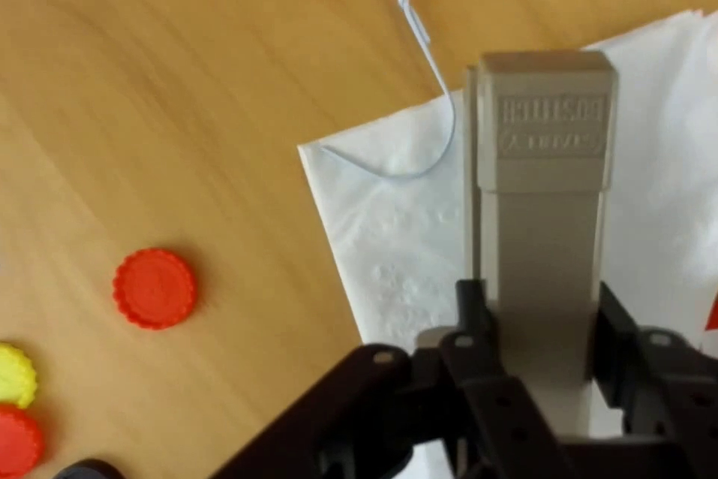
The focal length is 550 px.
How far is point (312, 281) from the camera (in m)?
0.221
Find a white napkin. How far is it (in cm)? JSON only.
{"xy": [689, 142], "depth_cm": 19.4}
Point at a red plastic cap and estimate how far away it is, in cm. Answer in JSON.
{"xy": [155, 286], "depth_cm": 21.9}
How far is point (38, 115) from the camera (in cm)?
22.2
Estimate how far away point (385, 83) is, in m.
0.215
